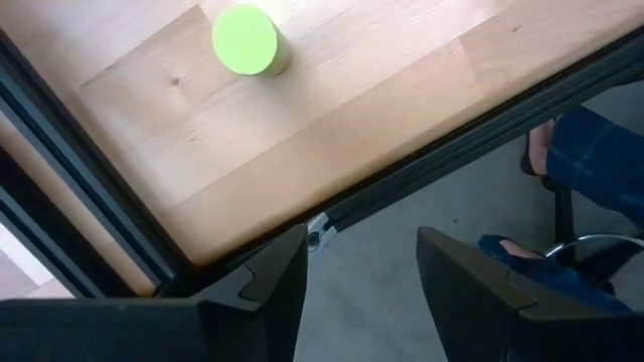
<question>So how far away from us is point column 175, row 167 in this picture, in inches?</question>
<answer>It's 8.8 inches away.</answer>
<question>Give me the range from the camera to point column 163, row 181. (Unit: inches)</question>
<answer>8.9 inches, roughly.</answer>
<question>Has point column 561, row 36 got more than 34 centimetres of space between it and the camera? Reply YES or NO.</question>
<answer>NO</answer>
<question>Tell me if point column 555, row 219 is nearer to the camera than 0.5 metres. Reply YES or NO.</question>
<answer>NO</answer>
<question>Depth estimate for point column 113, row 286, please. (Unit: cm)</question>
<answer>About 23.6 centimetres.</answer>
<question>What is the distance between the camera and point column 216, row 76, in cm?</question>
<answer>Depth: 20.5 centimetres.</answer>
